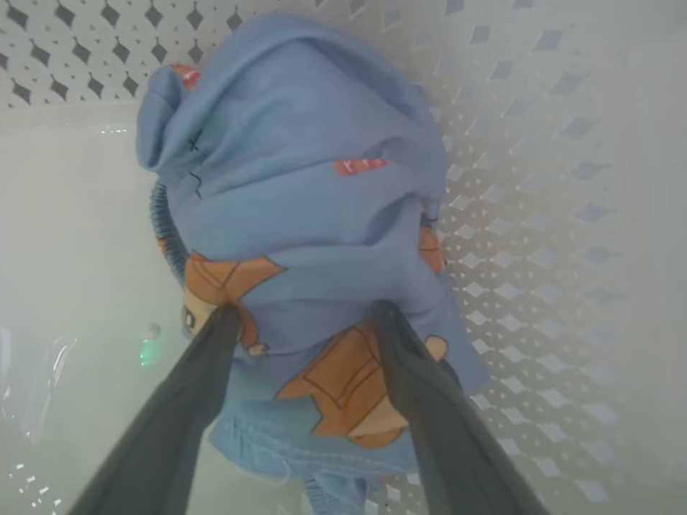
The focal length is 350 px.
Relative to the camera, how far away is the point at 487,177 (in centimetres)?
13.1

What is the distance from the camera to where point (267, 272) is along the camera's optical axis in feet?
0.332

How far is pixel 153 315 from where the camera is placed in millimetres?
146

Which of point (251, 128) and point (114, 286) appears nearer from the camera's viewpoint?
point (251, 128)

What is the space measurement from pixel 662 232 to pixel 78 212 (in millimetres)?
197

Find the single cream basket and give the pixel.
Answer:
[539, 215]

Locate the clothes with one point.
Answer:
(295, 178)

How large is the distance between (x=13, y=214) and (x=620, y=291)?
21.5cm

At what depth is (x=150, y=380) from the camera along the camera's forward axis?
0.146 m

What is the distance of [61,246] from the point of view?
13.2cm

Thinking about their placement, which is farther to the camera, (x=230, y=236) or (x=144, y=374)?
(x=144, y=374)

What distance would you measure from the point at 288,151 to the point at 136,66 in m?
0.070

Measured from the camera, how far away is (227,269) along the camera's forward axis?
0.328 feet

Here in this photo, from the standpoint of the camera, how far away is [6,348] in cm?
12.4

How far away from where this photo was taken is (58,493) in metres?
0.129

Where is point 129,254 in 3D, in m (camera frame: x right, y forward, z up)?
(-0.091, 0.143, 0.001)

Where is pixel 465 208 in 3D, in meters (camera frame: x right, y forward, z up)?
(0.046, 0.140, 0.019)

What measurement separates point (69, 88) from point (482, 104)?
14.5 centimetres

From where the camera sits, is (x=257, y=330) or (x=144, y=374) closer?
(x=257, y=330)
